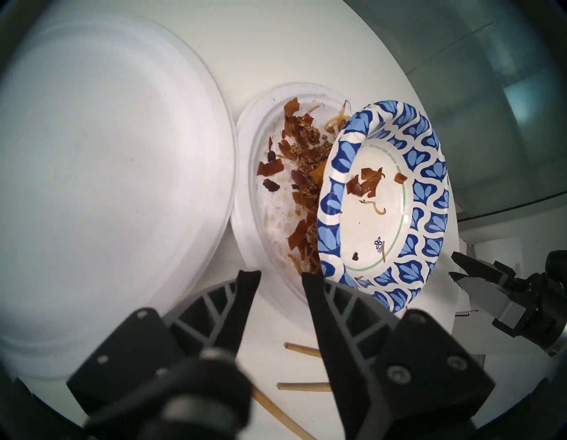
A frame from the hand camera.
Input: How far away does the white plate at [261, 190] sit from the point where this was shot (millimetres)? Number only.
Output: 175
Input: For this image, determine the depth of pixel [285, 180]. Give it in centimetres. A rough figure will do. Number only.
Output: 19
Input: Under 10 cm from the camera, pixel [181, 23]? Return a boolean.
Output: false
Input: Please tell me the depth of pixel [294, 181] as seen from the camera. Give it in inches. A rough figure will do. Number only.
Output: 8
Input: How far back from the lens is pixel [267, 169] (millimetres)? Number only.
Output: 181
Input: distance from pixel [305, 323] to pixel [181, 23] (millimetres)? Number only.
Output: 286
